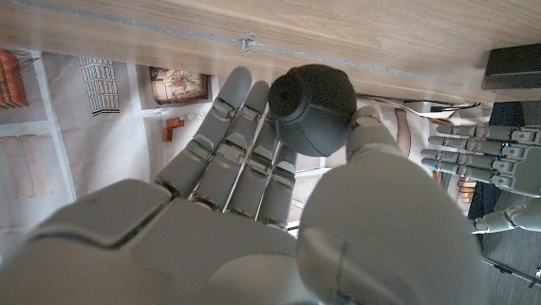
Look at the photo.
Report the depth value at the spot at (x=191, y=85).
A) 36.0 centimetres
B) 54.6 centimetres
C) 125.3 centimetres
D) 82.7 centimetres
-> B
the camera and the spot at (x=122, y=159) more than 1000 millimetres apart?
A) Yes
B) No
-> B
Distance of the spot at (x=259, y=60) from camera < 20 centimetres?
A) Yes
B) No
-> B
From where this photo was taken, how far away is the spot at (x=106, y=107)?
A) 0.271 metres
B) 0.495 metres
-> B
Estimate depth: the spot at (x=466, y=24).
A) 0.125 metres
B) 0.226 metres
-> B
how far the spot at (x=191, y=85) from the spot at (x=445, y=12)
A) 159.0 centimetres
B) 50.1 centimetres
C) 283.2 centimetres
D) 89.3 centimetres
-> B
